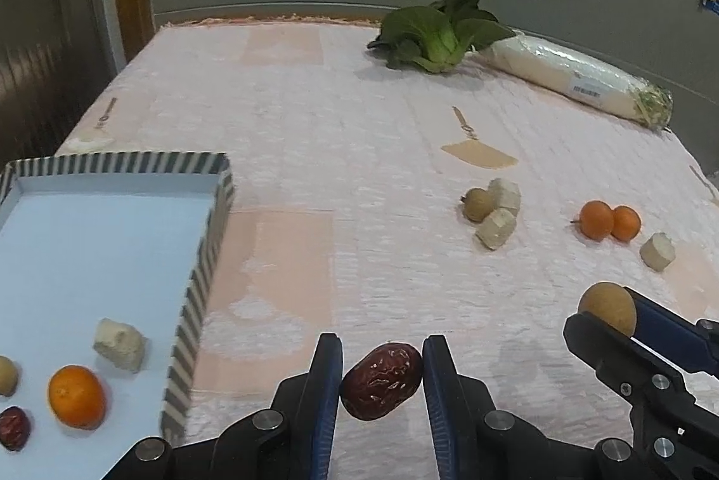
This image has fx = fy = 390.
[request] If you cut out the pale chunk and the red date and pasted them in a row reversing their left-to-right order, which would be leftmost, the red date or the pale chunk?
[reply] the red date
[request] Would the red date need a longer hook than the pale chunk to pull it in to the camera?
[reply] no
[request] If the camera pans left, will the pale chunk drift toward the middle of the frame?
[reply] yes
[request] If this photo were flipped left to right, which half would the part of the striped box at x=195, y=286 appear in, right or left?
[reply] right
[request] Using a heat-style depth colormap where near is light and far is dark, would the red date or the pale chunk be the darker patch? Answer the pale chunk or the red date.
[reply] the pale chunk
